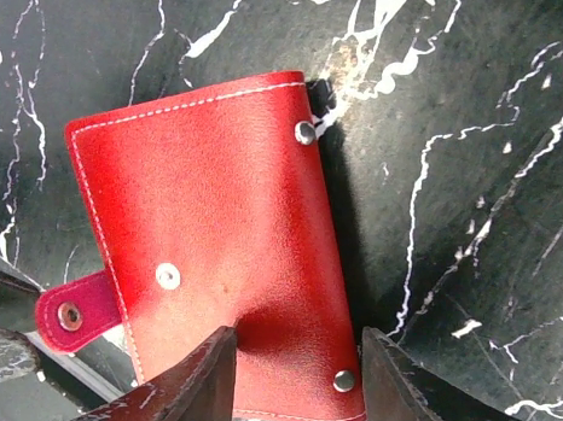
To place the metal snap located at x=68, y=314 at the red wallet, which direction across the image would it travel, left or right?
right

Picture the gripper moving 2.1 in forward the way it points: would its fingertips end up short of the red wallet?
Nope.

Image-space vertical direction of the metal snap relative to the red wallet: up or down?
down

